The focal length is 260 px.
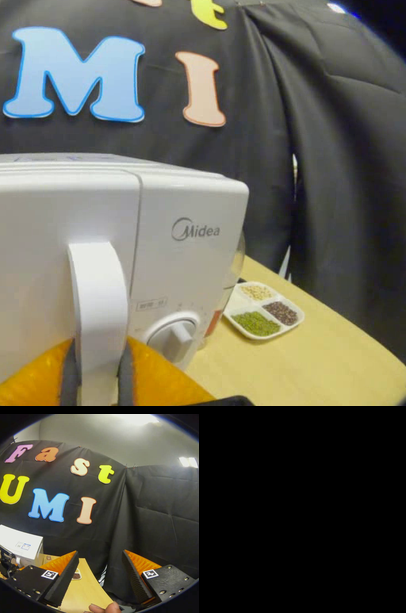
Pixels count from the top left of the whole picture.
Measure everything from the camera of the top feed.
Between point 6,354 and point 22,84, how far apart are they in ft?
2.030

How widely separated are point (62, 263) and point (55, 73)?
0.611m

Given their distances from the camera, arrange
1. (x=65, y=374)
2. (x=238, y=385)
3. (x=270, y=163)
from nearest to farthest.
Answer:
(x=65, y=374)
(x=238, y=385)
(x=270, y=163)

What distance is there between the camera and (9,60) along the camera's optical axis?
0.384 metres

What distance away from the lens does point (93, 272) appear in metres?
0.087

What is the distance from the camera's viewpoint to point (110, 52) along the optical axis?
553mm

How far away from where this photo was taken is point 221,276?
15.9 cm

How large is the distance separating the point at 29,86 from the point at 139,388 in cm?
65.0

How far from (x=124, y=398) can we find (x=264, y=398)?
286 mm

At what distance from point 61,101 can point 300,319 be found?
73.1cm

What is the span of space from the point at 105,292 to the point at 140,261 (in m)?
0.032

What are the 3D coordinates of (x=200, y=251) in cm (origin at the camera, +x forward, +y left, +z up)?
(14.0, 0.0, -3.0)

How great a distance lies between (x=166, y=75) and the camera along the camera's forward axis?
67.0 cm

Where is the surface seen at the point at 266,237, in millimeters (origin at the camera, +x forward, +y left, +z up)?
(940, -246, -131)

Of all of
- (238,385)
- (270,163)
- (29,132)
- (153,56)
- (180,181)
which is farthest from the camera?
(270,163)

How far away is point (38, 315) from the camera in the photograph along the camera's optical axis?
8.8 centimetres

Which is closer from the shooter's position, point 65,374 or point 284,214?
point 65,374

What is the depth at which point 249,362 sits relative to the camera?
0.989 feet

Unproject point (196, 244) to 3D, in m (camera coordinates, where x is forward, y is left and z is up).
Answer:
(0.136, 0.003, -0.025)

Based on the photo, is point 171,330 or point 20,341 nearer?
point 20,341

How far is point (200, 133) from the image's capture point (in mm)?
757

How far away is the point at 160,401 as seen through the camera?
0.219 ft
